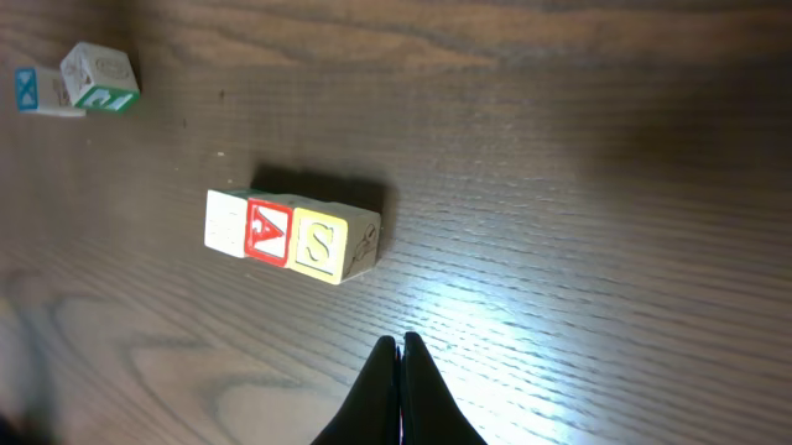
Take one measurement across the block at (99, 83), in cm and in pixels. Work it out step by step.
Real size ≈ 4.0 cm
Edges: (96, 108), (104, 47)
Size in the image = √((104 − 96)² + (108 − 47)²) = 62 px
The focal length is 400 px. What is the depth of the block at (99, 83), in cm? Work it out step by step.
Depth = focal length × real size / size in the image = 400 × 4.0 / 62 = 25.8 cm
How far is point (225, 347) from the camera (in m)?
0.261
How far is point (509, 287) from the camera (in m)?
0.174
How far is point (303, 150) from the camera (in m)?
0.215
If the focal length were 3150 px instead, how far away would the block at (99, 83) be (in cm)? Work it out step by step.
Depth = focal length × real size / size in the image = 3150 × 4.0 / 62 = 203.2 cm
